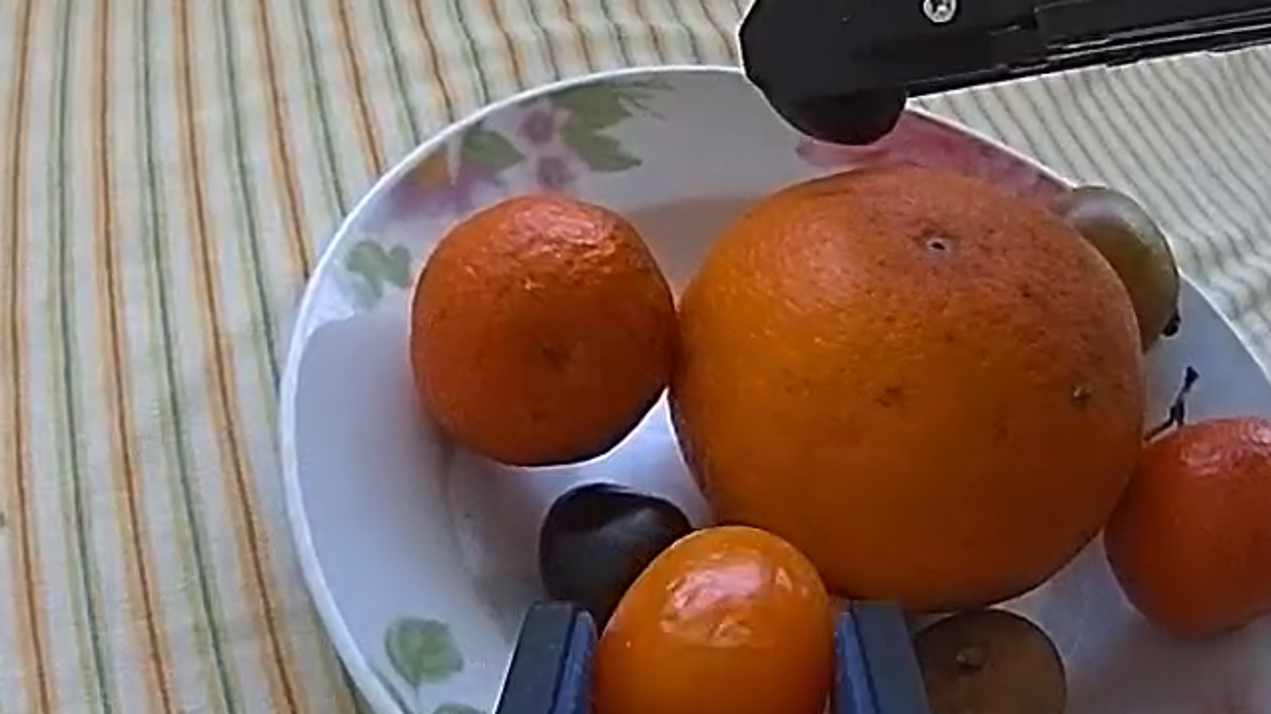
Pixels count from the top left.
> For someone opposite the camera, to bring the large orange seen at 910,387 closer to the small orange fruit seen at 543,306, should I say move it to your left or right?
right
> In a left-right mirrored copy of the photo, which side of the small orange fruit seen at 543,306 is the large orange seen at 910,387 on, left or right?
left
